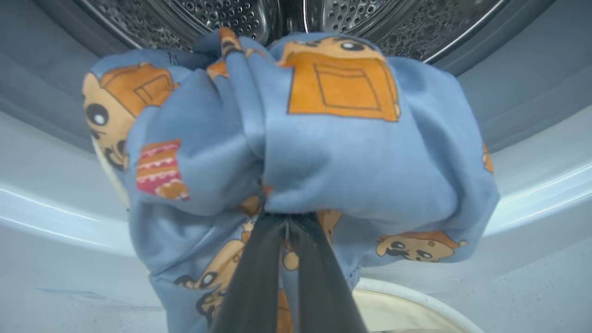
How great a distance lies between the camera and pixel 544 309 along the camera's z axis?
387 mm
